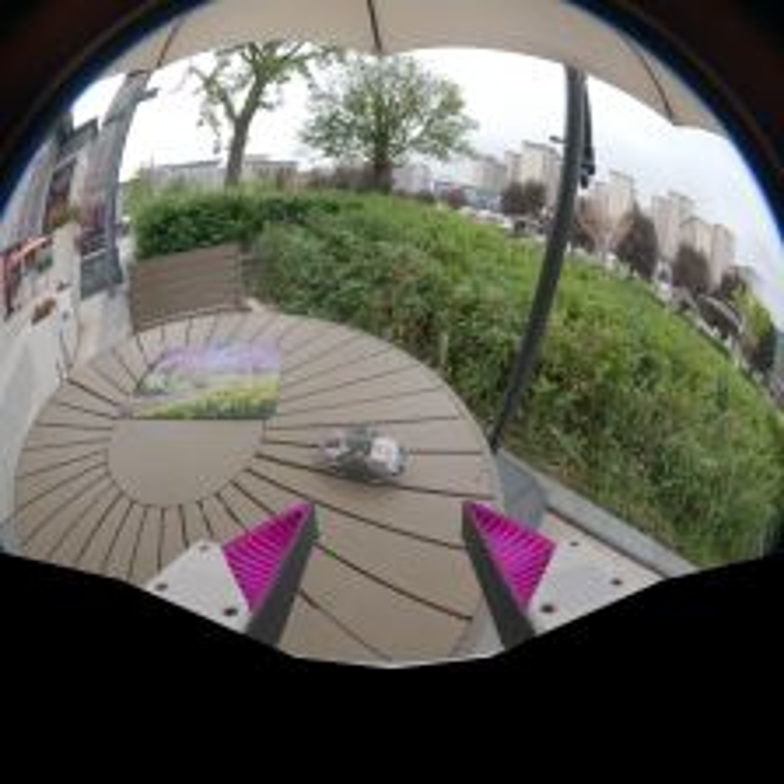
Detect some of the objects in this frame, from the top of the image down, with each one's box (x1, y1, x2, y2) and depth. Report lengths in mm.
1. green hedge: [133, 192, 360, 262], 2288 mm
2. brown slatted chair: [130, 245, 252, 332], 954 mm
3. colorful flower field placemat: [122, 343, 284, 420], 444 mm

